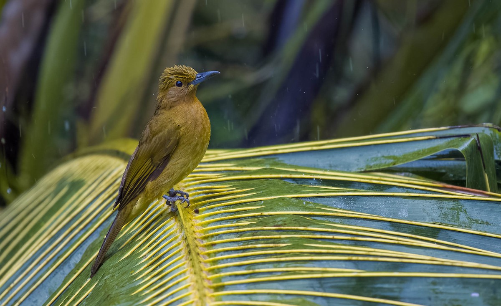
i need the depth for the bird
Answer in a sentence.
It's 659 millimetres away.

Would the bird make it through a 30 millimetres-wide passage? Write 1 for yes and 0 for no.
0

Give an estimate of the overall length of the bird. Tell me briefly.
Roughly 215 millimetres at its longest.

